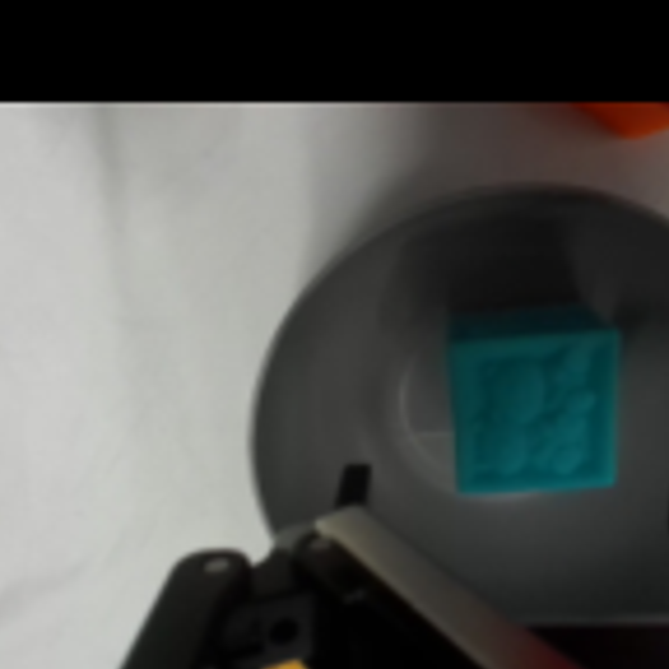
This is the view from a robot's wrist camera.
<question>Now determine: the spot at pixel (239,573) or the spot at pixel (485,471), which is farther from the camera? Reply in plain English.</question>
<answer>I think the spot at pixel (485,471).</answer>
<question>From where this photo was taken, how far away is the spot at pixel (48,615) (millimeters)? Reply in plain English.</question>
<answer>The depth is 290 mm.</answer>
<question>Is it the spot at pixel (2,634) or the spot at pixel (564,257) that's farther from the camera? Reply in plain English.</question>
<answer>The spot at pixel (2,634) sits farther back.</answer>
<question>What's the camera's distance to the spot at pixel (141,383) (millimeters)? Reply in plain English.</question>
<answer>That's 257 mm.</answer>
<question>What is the distance between the camera and the spot at pixel (58,397) (millimeters)? Reply in plain English.</question>
<answer>264 mm or so.</answer>
<question>What is the direct line distance between the spot at pixel (58,397) and the spot at pixel (564,257) (millimeters)? Reply in plain English.</question>
<answer>approx 223 mm</answer>
